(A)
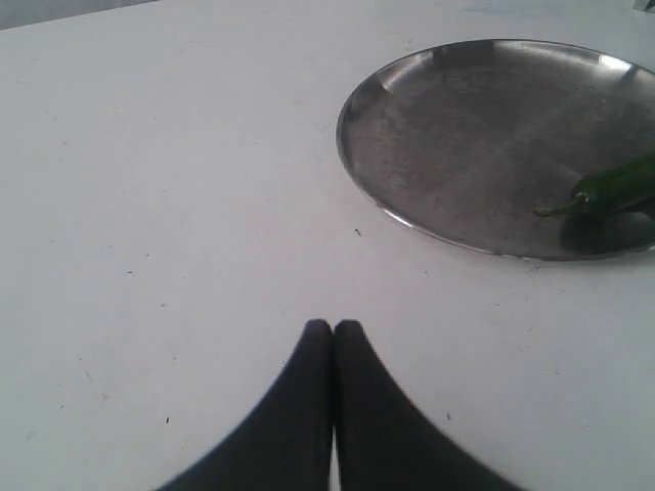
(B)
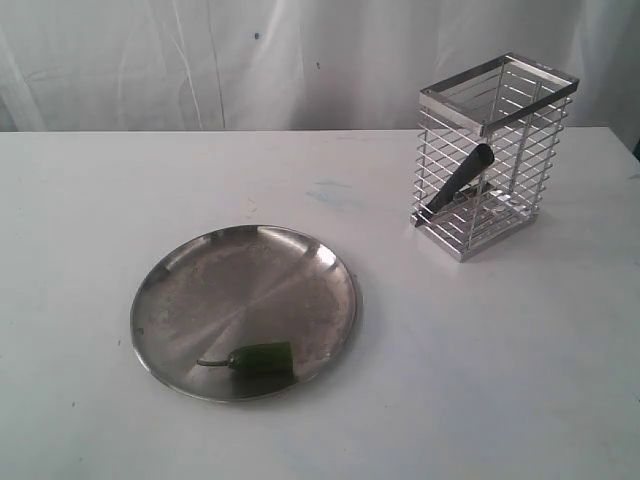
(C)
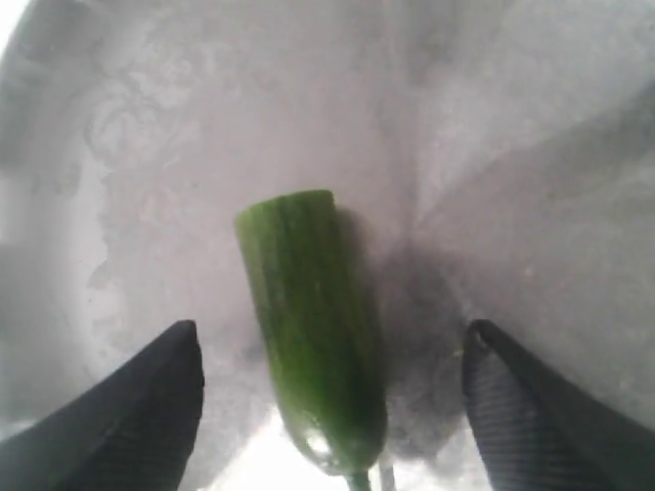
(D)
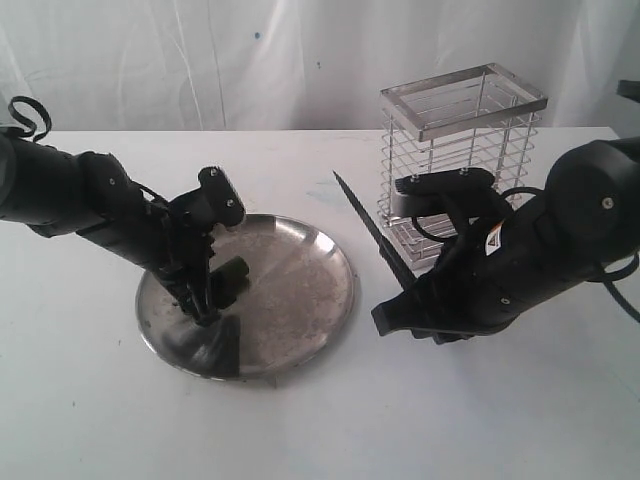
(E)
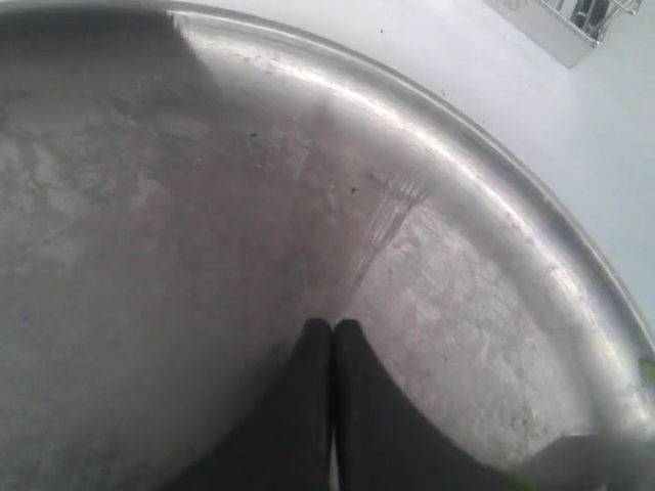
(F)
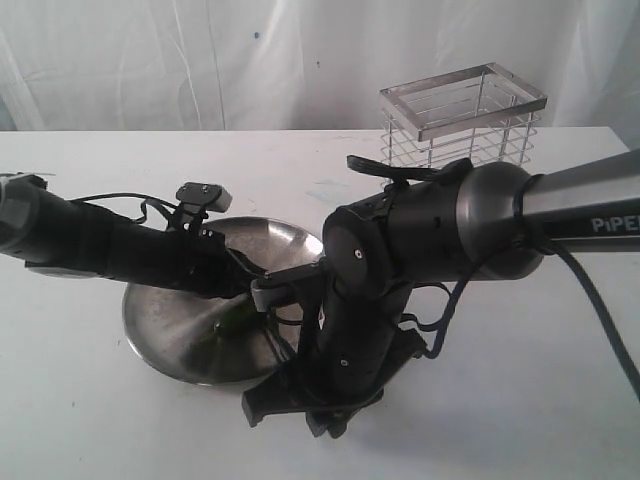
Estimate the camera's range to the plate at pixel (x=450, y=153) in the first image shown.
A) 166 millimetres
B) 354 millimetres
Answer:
B
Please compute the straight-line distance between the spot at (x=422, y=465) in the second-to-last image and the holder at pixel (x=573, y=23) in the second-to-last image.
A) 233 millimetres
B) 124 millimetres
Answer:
A
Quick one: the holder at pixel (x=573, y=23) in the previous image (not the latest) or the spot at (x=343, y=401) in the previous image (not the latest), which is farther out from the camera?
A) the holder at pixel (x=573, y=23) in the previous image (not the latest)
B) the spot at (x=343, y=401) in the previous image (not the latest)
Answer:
A
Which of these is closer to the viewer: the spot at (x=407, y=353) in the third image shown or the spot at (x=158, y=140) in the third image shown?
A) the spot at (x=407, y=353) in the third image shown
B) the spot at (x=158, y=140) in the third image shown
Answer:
A
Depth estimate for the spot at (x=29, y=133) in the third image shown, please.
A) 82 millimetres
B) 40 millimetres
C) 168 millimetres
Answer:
C
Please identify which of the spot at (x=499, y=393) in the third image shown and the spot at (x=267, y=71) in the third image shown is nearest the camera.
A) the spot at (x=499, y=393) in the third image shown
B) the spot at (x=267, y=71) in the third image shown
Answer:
A
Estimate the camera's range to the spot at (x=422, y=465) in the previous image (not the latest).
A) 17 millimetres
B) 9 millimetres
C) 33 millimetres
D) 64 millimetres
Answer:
D
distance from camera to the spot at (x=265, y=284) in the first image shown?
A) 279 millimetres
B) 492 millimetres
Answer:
A
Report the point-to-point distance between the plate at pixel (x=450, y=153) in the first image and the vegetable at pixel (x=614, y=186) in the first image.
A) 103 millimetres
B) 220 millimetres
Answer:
A
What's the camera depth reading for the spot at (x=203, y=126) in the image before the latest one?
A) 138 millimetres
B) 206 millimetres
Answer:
A
